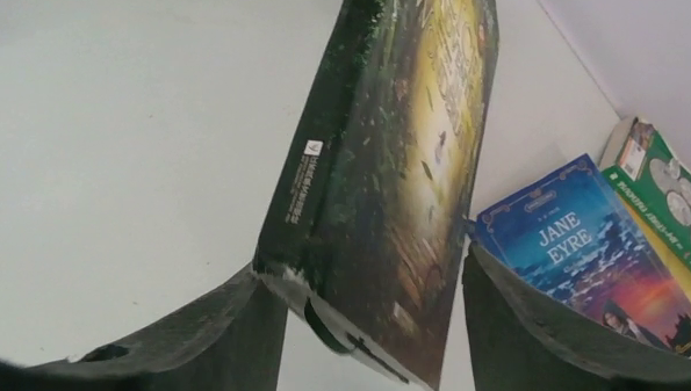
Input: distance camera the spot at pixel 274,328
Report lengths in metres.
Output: The depth is 0.125 m.
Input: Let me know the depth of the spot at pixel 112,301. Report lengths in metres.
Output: 0.326 m.
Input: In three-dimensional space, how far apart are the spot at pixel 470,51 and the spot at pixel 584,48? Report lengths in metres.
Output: Roughly 0.556 m.
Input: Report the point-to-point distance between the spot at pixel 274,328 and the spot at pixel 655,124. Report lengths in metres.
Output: Somewhere around 0.698 m.
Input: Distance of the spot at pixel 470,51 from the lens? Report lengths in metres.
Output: About 0.216 m.
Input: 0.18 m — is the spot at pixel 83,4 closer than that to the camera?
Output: No.
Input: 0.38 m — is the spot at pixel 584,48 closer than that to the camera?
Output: No.
